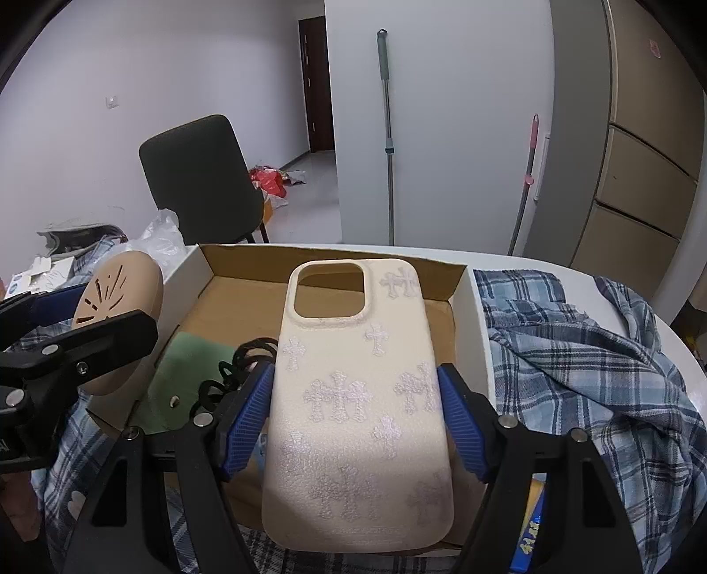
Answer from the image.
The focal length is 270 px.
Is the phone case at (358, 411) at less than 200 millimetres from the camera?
Yes
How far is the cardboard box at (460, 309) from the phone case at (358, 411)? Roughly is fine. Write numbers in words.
One hundred twenty-two millimetres
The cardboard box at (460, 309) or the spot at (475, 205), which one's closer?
The cardboard box at (460, 309)
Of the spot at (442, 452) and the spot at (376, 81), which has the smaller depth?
The spot at (442, 452)
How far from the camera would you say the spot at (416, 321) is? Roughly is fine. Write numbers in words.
One hundred twenty-six millimetres
